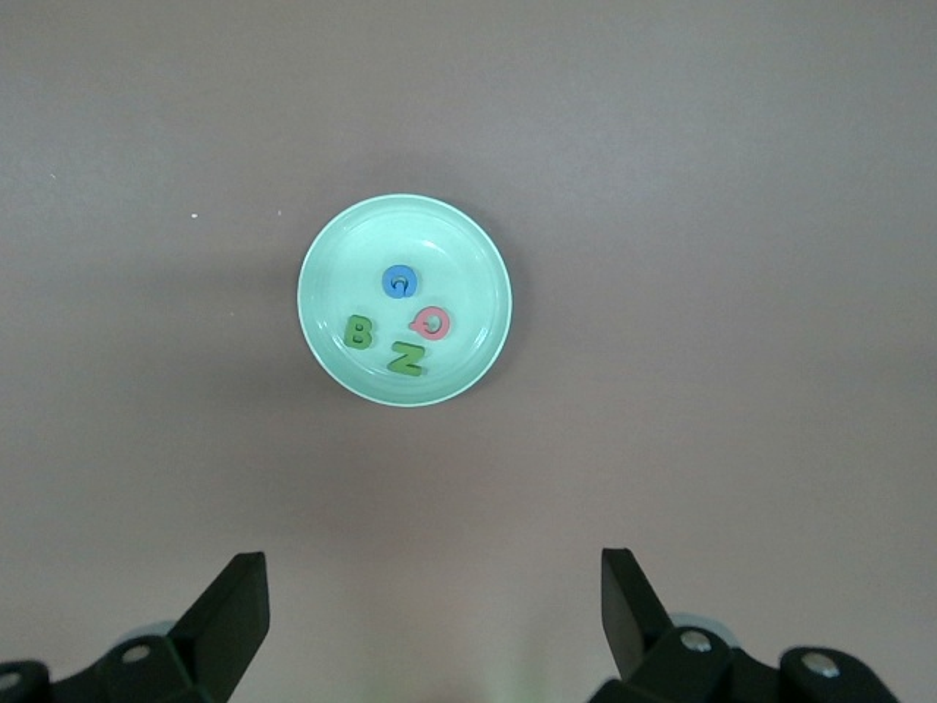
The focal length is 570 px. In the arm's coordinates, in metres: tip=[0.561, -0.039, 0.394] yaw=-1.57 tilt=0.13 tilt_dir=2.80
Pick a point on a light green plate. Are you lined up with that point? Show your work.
Light green plate: pixel (341, 268)
Spot straight below the gripper: (474, 320)
Gap right in the picture: about -0.125 m
Gap up in the picture: about 0.051 m
Picture right, in the arm's axes = (cos(yaw), sin(yaw)) = (cos(-1.57), sin(-1.57)) = (0.001, -1.000)
Picture up, in the arm's axes = (-sin(yaw), cos(yaw)) = (1.000, 0.001)
Move = gap right * picture right + gap up * picture up = -0.125 * (0.001, -1.000) + 0.051 * (1.000, 0.001) = (0.051, 0.125) m
Target = tip + move = (0.561, -0.039) + (0.051, 0.125) = (0.612, 0.086) m
Distance to move = sqrt(0.051^2 + 0.125^2) = 0.135 m
Lined up (within 0.02 m)? 0.135 >= 0.02, so no
